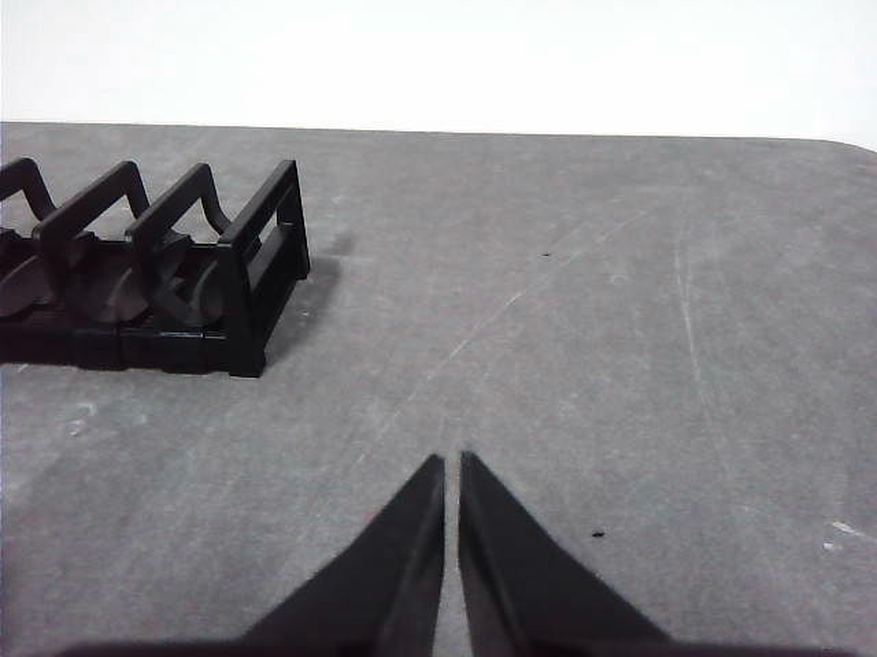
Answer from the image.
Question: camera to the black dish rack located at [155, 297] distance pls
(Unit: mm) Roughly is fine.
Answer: 315

